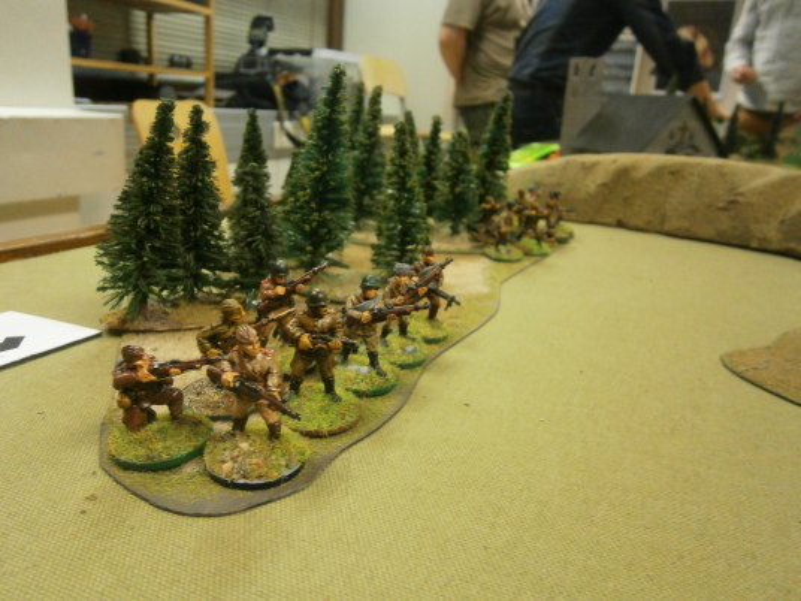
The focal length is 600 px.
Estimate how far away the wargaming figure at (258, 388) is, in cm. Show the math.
Edges: (235, 332), (280, 435)
Physical span ≈ 2.8 cm
Span in the image = sqrt((280 - 235)^2 + (435 - 332)^2) = 112 px
Depth = focal length * physical span / span in the image = 600 * 2.8 / 112 = 15.0 cm
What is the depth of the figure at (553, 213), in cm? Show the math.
Edges: (553, 190), (553, 241)
Physical span ≈ 3.3 cm
Span in the image = 241 - 190 = 51 px
Depth = focal length * physical span / span in the image = 600 * 3.3 / 51 = 38.8 cm
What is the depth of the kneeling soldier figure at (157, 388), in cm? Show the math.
Edges: (115, 365), (201, 364)
Physical span ≈ 2.3 cm
Span in the image = sqrt((201 - 115)^2 + (365 - 364)^2) = 86 px
Depth = focal length * physical span / span in the image = 600 * 2.3 / 86 = 16.0 cm
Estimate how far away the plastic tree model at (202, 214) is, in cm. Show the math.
Edges: (193, 106), (206, 286)
Physical span ≈ 7.5 cm
Span in the image = sqrt((206 - 193)^2 + (286 - 106)^2) = 180 px
Depth = focal length * physical span / span in the image = 600 * 7.5 / 180 = 25.0 cm
